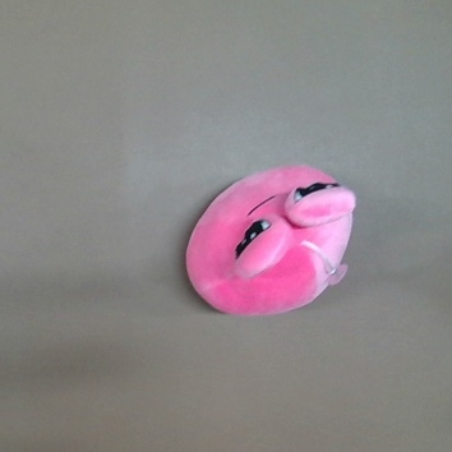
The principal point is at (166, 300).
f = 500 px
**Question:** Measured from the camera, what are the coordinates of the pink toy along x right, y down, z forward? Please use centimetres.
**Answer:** (9.1, -5.2, 45.1)

